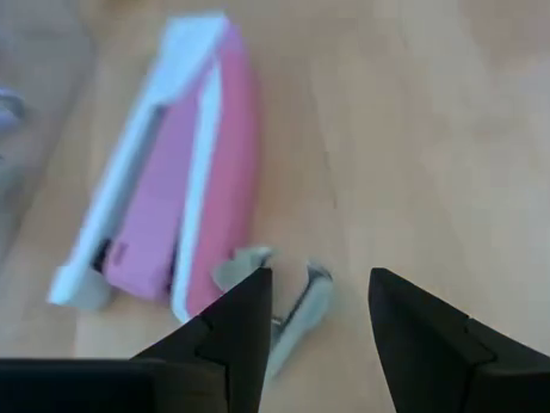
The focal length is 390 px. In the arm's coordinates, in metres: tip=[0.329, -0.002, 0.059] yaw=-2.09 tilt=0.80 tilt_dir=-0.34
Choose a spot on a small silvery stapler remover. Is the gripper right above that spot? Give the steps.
Small silvery stapler remover: at (294, 306)
Spot straight below the gripper: (336, 326)
Offset right in the image: about -0.018 m
Offset up in the image: about 0.009 m
Image right, in the arm's axes = (cos(yaw), sin(yaw)) = (cos(-2.09), sin(-2.09)) = (-0.496, -0.868)
Image up, in the arm's axes = (-sin(yaw), cos(yaw)) = (0.868, -0.496)
Move = offset right * image right + offset up * image up = -0.018 * (-0.496, -0.868) + 0.009 * (0.868, -0.496) = (0.017, 0.011) m
New position = tip + move = (0.329, -0.002) + (0.017, 0.011) = (0.346, 0.009) m
Length of the move = sqrt(0.017^2 + 0.011^2) = 0.02025 m
Lined up (within 0.02 m)? 0.02025 >= 0.02, so no
